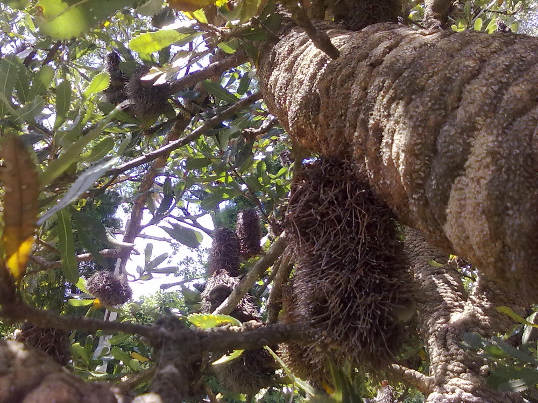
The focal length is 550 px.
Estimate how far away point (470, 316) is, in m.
0.52
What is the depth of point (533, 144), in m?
0.26
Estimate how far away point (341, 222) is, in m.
0.37
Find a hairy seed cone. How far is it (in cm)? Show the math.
Location: (347, 265)
Edge pixels: (320, 160), (373, 369)
Apparent size = √((373 - 320)² + (369 - 160)²) = 216 px
True size ≈ 14.2 cm
Depth = focal length · true size / apparent size = 550 · 14.2 / 216 = 36.2 cm
